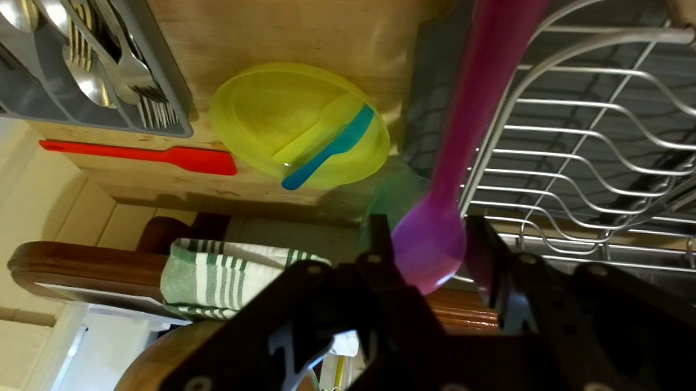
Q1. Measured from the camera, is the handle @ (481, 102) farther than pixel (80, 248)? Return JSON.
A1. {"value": false}

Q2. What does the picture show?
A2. A dark gripper is by a purple spoon above a wooden kitchen counter with a yellow bowl, a red utensil, a cutlery tray, a wire dish rack and a striped towel.

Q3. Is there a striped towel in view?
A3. Yes, a green and white one.

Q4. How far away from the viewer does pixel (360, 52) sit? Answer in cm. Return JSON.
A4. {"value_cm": 33.5}

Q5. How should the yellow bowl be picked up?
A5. Grip it gently by the rim and keep it level so the things inside don't fall out.

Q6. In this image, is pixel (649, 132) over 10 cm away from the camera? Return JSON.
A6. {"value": true}

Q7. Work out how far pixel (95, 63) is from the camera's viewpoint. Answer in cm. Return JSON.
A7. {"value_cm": 34.4}

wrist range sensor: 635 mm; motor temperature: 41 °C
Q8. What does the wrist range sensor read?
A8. The wrist range sensor reads 635 mm.

